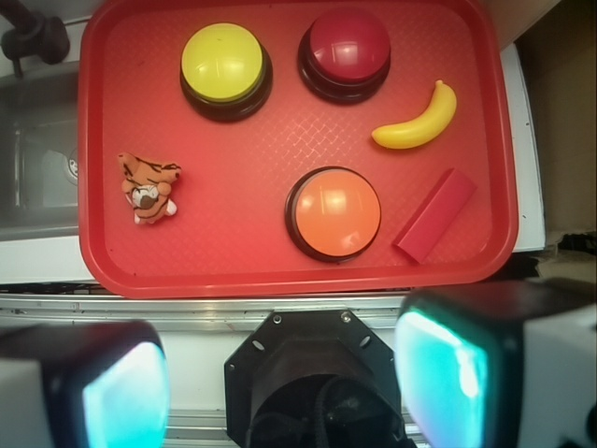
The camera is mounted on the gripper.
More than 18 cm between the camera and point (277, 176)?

Yes.

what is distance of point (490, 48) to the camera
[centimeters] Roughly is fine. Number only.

31

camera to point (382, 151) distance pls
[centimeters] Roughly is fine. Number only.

31

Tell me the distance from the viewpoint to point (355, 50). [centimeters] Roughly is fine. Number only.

27

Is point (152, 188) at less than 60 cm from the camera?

Yes.

